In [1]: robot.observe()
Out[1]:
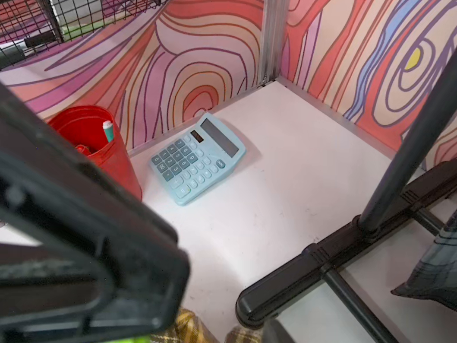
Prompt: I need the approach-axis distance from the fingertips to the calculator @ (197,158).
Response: About 404 millimetres.

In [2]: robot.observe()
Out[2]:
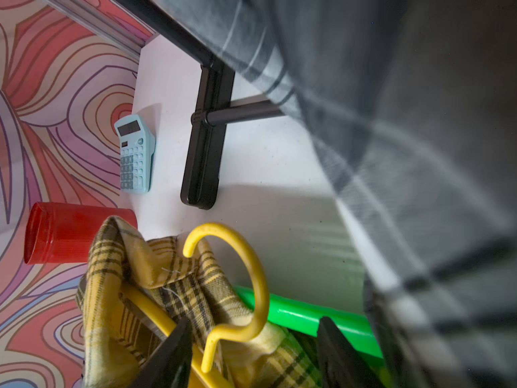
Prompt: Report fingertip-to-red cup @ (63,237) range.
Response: About 431 millimetres.

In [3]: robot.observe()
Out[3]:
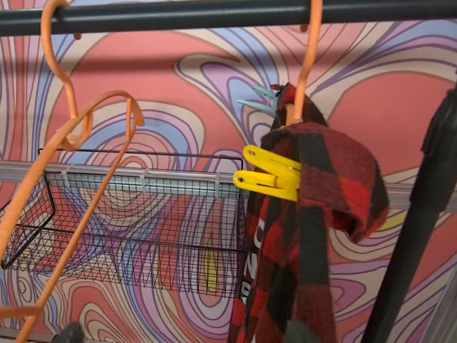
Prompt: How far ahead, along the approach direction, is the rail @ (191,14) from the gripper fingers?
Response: About 186 millimetres.

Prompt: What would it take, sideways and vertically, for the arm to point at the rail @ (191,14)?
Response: 3 millimetres to the left, 89 millimetres up.

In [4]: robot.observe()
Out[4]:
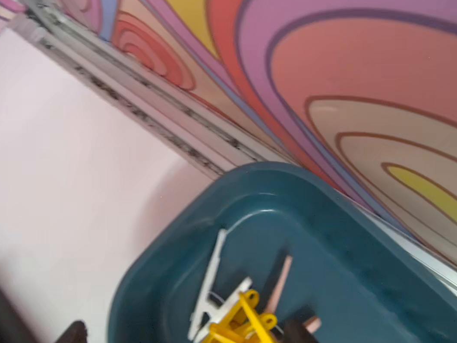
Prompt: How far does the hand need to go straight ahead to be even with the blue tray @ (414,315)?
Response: About 61 millimetres.

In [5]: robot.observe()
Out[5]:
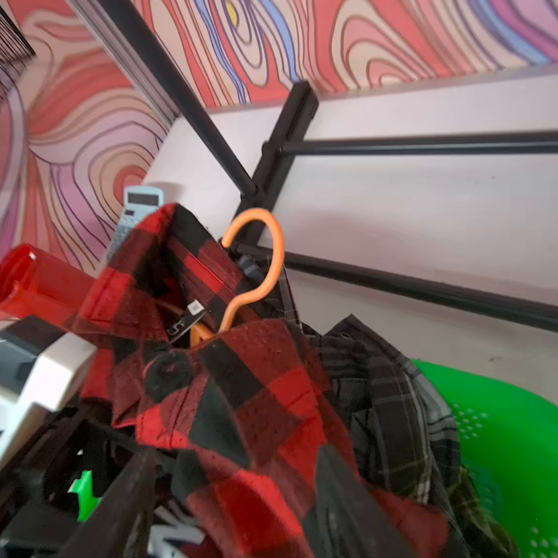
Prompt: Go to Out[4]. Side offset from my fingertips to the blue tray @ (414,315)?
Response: 134 millimetres to the right.

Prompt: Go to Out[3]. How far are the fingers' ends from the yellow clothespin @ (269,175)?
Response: About 102 millimetres.

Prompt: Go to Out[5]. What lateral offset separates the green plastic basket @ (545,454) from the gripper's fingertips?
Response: 169 millimetres to the right.

